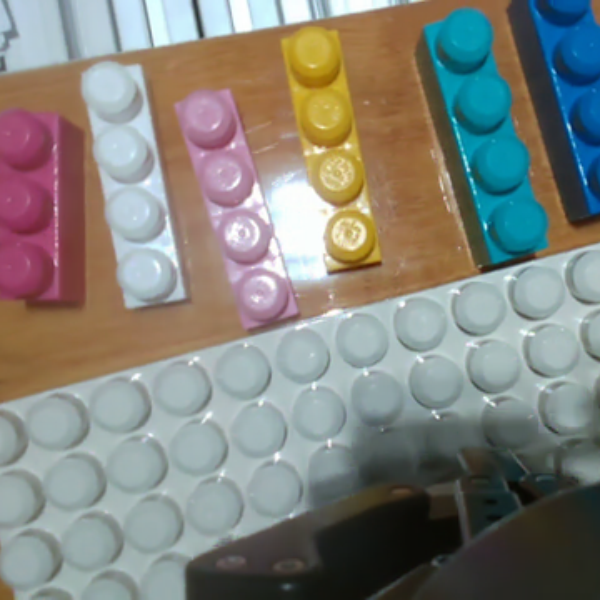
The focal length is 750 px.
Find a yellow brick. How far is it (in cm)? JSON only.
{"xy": [312, 52], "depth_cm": 38.4}
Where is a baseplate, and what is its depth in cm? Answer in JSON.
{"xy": [309, 410], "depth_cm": 38.8}
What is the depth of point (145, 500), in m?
0.382
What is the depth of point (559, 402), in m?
0.393
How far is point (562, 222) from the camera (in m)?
0.427
